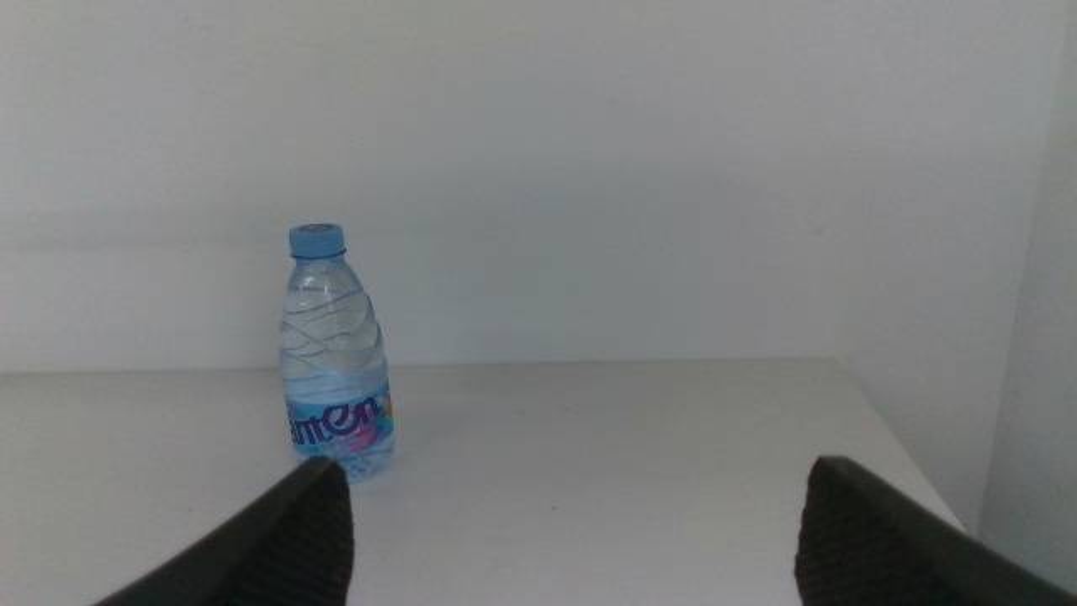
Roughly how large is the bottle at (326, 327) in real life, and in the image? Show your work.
Physical span ≈ 16.4 cm
Edge pixels: (309, 226), (353, 482)
Span in the image = √((353 - 309)² + (482 - 226)²) = 260 px
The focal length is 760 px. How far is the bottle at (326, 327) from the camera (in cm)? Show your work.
Distance from the camera = focal length × physical span / span in the image = 760 × 16.4 / 260 = 47.9 cm
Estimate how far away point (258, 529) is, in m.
0.09
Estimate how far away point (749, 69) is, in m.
0.57
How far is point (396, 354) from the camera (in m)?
0.67
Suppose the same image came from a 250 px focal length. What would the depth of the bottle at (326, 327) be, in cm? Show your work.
Distance from the camera = focal length × physical span / span in the image = 250 × 16.4 / 260 = 15.8 cm
